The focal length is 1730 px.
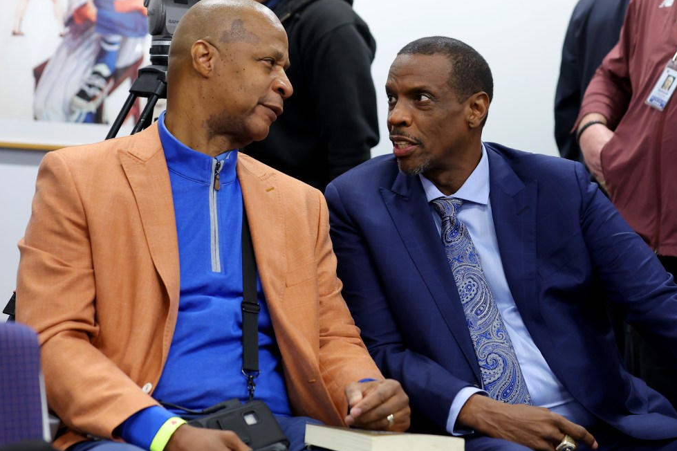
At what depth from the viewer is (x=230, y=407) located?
3.67 metres

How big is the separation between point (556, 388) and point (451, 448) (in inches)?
38.2

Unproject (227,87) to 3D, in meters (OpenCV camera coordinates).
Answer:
(-0.28, -0.35, 4.39)

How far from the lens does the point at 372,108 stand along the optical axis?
6.23 m

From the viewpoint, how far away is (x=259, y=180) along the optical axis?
14.9 feet

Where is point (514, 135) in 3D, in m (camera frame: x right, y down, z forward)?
(0.88, -0.45, 8.70)

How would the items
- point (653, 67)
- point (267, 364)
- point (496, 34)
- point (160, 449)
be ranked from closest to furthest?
1. point (160, 449)
2. point (267, 364)
3. point (653, 67)
4. point (496, 34)

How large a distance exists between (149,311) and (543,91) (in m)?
5.14

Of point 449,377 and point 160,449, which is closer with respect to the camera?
point 160,449

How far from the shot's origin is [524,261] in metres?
4.68

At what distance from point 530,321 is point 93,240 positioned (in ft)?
4.35

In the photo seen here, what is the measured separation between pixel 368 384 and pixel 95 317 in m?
0.63

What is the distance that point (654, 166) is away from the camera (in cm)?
566

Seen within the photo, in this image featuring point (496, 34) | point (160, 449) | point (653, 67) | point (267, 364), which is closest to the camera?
point (160, 449)

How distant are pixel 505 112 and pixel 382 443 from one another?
5.38m

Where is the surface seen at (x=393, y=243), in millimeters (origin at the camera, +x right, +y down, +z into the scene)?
(147, 49, 4668)

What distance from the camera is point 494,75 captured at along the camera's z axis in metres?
8.60

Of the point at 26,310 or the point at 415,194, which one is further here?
the point at 415,194

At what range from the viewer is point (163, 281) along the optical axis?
3872 mm

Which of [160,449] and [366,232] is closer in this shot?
[160,449]

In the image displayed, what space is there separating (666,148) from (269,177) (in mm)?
1573

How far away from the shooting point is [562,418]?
409 centimetres

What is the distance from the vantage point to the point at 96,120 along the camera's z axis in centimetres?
772
